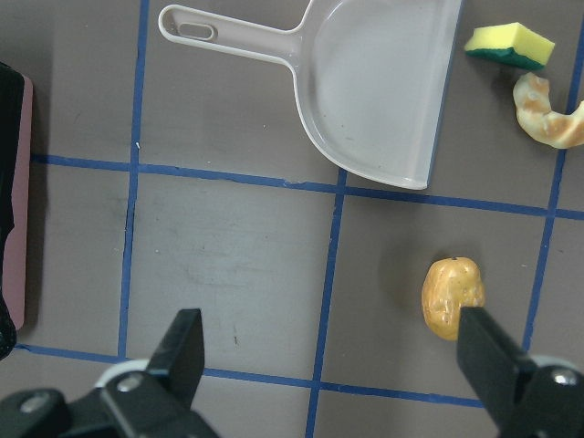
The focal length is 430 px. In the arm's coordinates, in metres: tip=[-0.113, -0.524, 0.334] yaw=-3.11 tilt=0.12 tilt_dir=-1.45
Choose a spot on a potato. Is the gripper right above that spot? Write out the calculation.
Potato: pixel (453, 296)
Going straight down, the gripper lands at: (319, 225)
Error right in the image: about 0.136 m
Error up in the image: about -0.068 m
Image right, in the arm's axes = (cos(yaw), sin(yaw)) = (cos(-3.11), sin(-3.11)) = (-1.000, -0.032)
Image up, in the arm's axes = (-sin(yaw), cos(yaw)) = (0.032, -1.000)
Move = error right * image right + error up * image up = 0.136 * (-1.000, -0.032) + (-0.068) * (0.032, -1.000) = (-0.138, 0.064) m
New position = tip + move = (-0.113, -0.524) + (-0.138, 0.064) = (-0.251, -0.460) m
Distance to move = sqrt((-0.138)^2 + 0.064^2) = 0.152 m
Lined up (within 0.02 m)? 0.152 >= 0.02, so no
